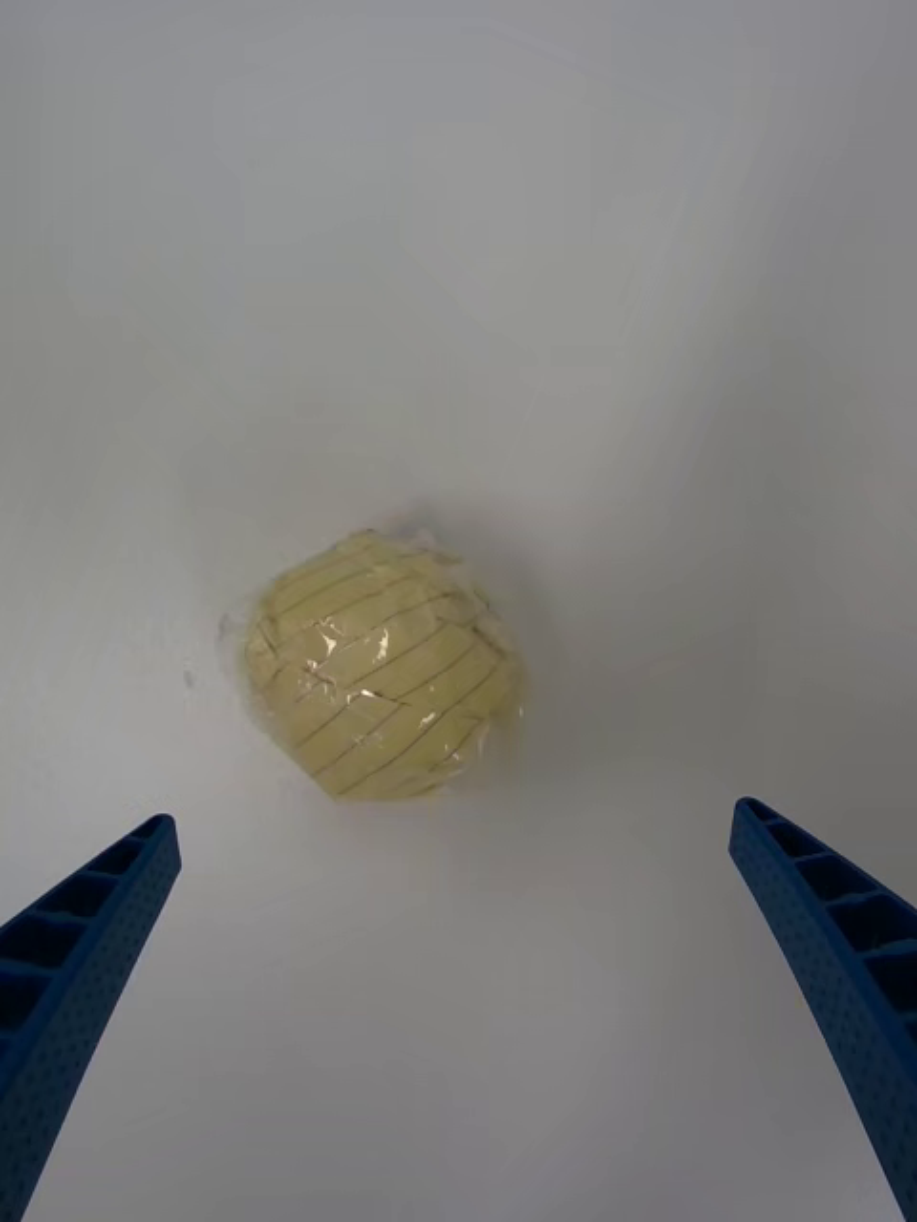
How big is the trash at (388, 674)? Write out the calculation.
Physical size ≈ 6.1 cm
Endpoints: (294, 567), (465, 763)
Apparent size = √((465 − 294)² + (763 − 567)²) = 260 px
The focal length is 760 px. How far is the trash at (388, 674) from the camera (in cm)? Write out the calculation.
Distance from the camera = focal length × physical size ÷ apparent size = 760 × 6.1 ÷ 260 = 17.8 cm
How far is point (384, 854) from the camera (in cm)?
22.0
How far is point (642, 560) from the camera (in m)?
0.22
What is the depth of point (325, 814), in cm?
21.9
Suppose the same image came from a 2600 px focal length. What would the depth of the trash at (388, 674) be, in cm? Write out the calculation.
Distance from the camera = focal length × physical size ÷ apparent size = 2600 × 6.1 ÷ 260 = 61.0 cm
